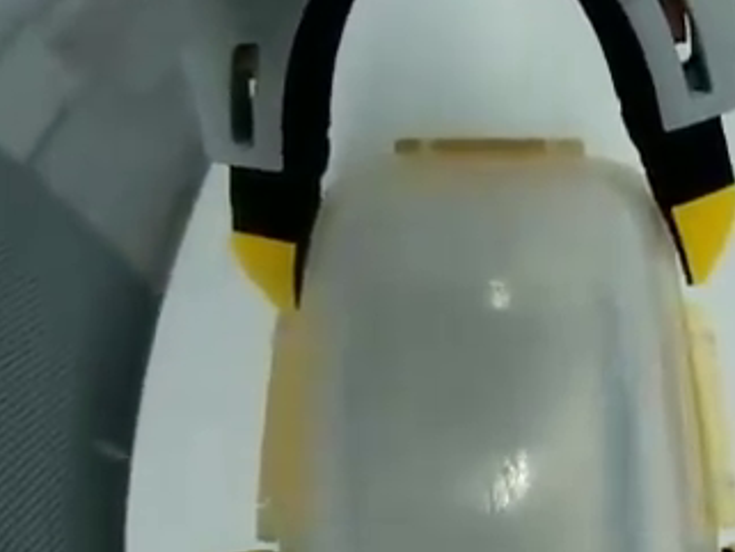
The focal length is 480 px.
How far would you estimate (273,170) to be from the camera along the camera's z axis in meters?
0.124

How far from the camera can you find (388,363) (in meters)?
0.161

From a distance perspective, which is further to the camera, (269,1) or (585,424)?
(585,424)

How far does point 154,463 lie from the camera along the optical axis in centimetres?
20.4

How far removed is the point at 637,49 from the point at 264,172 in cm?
9.5

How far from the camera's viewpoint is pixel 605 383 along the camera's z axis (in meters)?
0.143

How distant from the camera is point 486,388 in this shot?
0.152m

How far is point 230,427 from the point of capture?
0.669 feet

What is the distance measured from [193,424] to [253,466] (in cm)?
3.7

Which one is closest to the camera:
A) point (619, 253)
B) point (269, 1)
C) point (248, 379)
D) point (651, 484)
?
point (269, 1)

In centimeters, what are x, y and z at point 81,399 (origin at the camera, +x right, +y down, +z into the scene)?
(-15.8, 5.8, 22.1)

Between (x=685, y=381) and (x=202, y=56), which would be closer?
(x=202, y=56)

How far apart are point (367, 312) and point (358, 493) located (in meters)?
0.061

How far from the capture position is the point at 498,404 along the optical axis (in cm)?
14.9

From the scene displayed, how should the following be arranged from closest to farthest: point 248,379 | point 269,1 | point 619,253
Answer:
point 269,1 → point 619,253 → point 248,379

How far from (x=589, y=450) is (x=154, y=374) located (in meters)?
0.201

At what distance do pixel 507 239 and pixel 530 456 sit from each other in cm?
7.8

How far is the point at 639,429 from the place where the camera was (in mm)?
132

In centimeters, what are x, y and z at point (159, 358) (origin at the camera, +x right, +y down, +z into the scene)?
(-10.8, 3.8, 23.0)

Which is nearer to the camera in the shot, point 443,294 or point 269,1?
point 269,1

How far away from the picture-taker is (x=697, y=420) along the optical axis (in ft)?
0.418

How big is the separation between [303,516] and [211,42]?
134mm

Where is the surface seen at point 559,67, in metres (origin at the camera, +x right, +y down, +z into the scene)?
(0.116, -0.139, 0.277)
